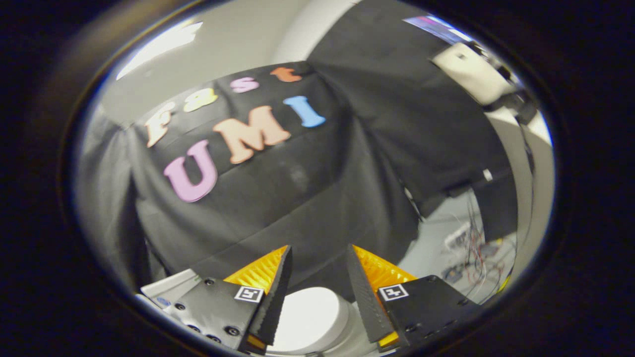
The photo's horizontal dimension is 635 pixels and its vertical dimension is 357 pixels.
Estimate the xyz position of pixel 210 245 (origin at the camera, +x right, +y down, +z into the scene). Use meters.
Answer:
(-0.502, 0.311, 0.558)

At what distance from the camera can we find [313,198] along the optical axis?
0.761 metres

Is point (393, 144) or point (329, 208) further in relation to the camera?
point (393, 144)

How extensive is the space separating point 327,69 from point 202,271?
171.5cm

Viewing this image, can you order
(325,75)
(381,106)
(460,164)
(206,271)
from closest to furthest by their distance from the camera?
1. (206,271)
2. (460,164)
3. (381,106)
4. (325,75)

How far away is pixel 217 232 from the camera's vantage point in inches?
23.16

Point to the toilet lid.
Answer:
[307,318]

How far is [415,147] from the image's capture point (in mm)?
849

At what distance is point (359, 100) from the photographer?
3.173ft

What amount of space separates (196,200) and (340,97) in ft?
3.891

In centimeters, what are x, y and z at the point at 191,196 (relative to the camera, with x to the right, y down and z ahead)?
(-62.1, 6.3, 59.2)

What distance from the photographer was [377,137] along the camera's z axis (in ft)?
3.259

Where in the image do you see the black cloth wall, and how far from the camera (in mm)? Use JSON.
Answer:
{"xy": [297, 198], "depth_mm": 737}

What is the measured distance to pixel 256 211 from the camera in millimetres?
666

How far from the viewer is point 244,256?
23.25 inches

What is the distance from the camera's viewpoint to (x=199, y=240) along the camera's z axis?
54.6 cm

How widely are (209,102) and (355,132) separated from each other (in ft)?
3.181

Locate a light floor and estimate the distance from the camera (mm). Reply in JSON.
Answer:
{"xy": [436, 238], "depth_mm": 643}

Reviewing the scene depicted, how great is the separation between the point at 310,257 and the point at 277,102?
0.992 m

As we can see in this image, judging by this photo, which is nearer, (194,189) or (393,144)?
(194,189)
